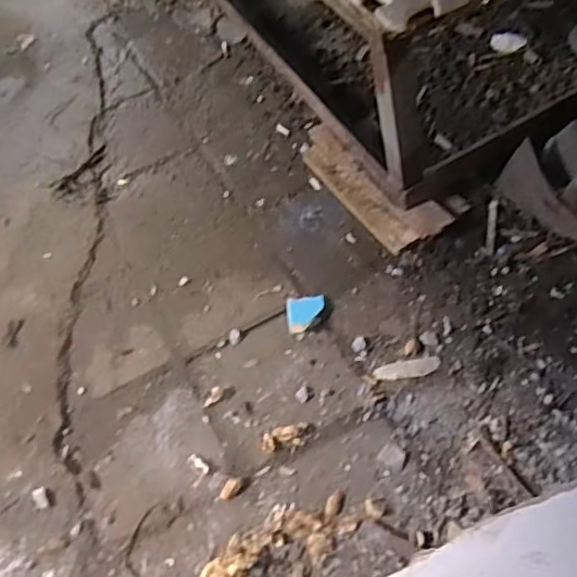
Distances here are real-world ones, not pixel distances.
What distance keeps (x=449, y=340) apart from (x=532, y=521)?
0.924 ft

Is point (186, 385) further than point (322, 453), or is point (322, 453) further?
point (186, 385)

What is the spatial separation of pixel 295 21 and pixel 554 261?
2.546 ft

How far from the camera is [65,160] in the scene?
3.827ft

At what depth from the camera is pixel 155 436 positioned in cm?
83.4

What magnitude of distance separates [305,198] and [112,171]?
35.6 centimetres

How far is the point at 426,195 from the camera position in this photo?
0.972 m

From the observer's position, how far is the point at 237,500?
76.8 centimetres

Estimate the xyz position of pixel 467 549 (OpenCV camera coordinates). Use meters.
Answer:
(0.184, 0.268, 0.641)

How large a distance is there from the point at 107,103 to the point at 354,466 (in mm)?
876

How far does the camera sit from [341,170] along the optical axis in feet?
3.440

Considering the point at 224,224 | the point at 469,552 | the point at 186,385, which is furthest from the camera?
the point at 224,224

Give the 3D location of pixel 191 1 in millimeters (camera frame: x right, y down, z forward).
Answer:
(-212, -631, 1435)

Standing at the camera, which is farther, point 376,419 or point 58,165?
point 58,165

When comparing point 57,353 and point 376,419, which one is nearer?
point 376,419

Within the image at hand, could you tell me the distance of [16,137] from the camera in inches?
48.19

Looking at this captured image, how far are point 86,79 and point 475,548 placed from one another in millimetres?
1141

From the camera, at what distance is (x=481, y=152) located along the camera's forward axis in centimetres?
96.9

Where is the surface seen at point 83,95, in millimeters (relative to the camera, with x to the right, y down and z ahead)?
(-406, -382, 1288)

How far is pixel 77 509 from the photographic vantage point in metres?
0.789

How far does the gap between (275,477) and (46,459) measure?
304mm

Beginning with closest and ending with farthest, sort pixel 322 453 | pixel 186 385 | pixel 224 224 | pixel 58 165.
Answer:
pixel 322 453 → pixel 186 385 → pixel 224 224 → pixel 58 165

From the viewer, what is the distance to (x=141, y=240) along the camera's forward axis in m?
1.036
